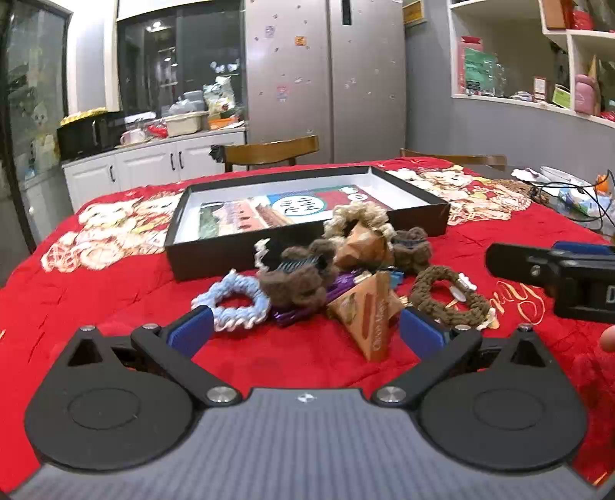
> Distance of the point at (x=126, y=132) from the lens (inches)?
I'd estimate 63.6 inches.
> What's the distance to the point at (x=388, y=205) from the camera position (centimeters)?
Depth: 40.8 centimeters.
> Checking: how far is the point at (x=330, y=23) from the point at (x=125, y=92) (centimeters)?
About 167.2 centimeters, straight-line.
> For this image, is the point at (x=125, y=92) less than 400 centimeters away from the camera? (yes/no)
yes
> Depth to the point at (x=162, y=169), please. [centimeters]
The depth is 164.7 centimeters.
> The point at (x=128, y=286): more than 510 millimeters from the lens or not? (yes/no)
no
